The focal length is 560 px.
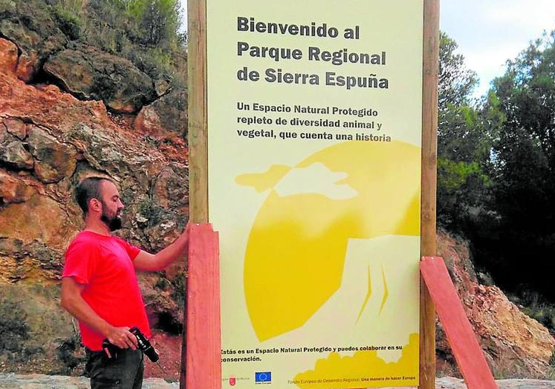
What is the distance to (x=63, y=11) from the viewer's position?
9.80 m

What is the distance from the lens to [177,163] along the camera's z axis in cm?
958

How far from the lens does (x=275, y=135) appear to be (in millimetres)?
2462

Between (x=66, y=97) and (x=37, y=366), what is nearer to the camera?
(x=37, y=366)

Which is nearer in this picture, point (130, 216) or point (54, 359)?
point (54, 359)

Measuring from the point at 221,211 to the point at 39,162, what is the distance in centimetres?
688

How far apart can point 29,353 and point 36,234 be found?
1791 millimetres

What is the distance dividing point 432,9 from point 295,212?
1.18 metres

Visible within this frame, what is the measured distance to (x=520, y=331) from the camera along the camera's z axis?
11417 millimetres

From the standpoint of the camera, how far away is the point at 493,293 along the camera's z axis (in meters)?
12.4

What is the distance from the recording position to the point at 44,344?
295 inches

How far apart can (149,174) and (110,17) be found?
4052 mm

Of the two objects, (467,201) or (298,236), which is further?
(467,201)

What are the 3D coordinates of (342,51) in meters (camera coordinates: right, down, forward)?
(0.30, -0.65, 2.53)

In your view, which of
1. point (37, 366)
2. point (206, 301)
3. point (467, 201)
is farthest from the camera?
point (467, 201)

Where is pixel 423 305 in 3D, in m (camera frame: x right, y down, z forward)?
(0.69, 0.52, 2.61)

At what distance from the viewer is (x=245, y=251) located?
242cm

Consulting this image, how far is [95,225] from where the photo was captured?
2739mm

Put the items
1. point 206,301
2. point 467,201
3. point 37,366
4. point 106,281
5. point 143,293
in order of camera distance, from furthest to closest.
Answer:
1. point 467,201
2. point 143,293
3. point 37,366
4. point 106,281
5. point 206,301

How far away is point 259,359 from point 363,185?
2.97 feet

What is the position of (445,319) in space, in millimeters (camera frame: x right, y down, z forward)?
(737, 546, 2436)

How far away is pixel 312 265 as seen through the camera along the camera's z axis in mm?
2482

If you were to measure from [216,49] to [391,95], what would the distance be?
838 millimetres
